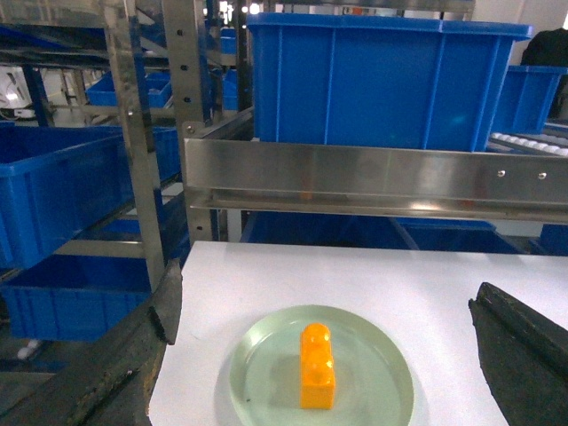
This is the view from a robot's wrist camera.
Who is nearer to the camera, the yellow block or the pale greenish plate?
The yellow block is the nearer one.
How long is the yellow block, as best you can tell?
3.1 inches end to end.
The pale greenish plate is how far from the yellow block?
About 3.1 inches, straight-line.
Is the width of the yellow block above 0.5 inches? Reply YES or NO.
YES
